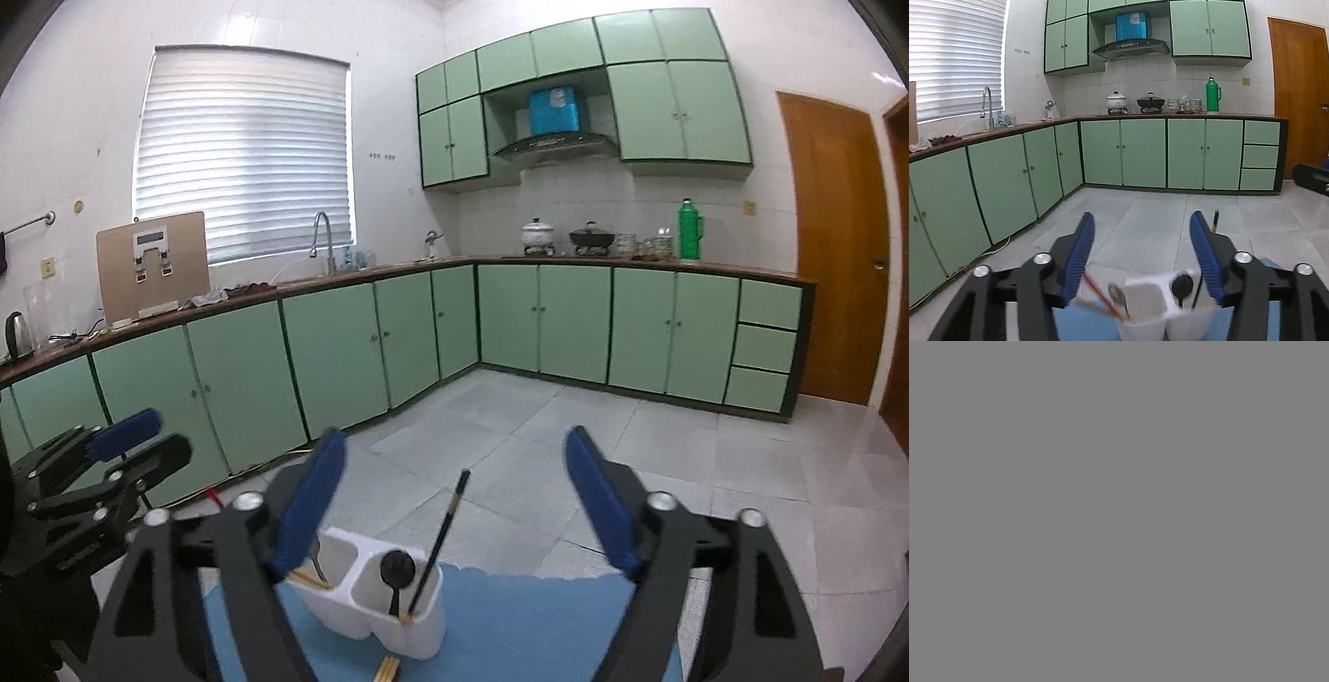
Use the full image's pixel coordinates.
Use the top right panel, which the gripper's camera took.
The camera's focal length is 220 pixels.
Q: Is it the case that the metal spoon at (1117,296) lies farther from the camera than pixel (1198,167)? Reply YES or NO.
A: NO
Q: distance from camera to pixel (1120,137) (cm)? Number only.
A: 217
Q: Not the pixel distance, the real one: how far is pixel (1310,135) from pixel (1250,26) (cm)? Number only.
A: 149
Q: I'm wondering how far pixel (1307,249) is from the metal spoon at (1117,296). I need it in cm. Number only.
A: 144
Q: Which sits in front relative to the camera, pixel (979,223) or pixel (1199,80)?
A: pixel (979,223)
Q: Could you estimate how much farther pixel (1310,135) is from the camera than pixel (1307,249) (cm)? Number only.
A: 90
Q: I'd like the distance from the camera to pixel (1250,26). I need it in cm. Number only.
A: 175
